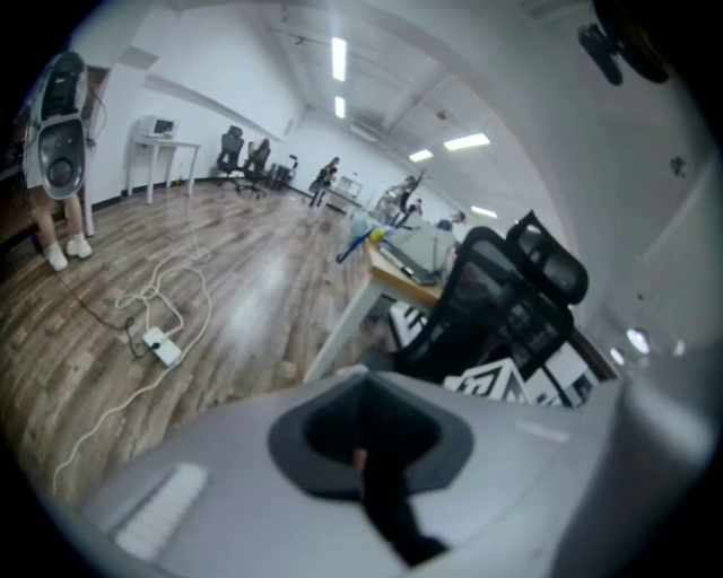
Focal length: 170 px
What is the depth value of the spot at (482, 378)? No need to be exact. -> The camera is 134 mm from the spot at (482, 378).
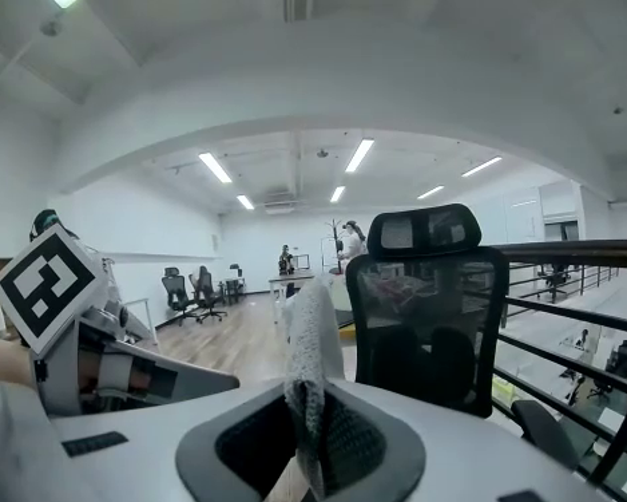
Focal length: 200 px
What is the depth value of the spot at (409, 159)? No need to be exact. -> The camera is 4095 mm from the spot at (409, 159).
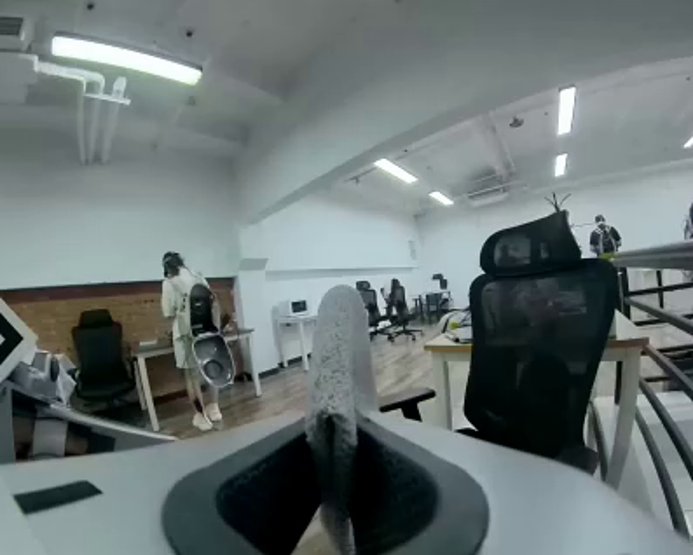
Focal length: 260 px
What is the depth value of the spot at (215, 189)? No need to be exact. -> The camera is 3132 mm from the spot at (215, 189).
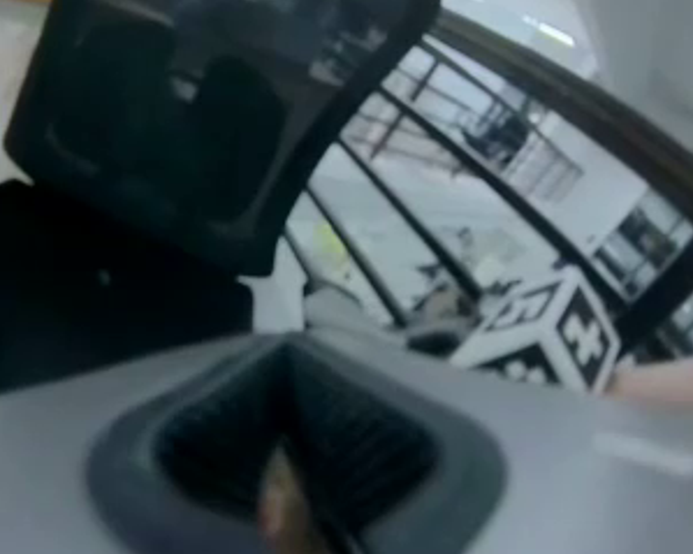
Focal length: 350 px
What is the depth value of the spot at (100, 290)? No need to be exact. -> The camera is 412 mm from the spot at (100, 290).
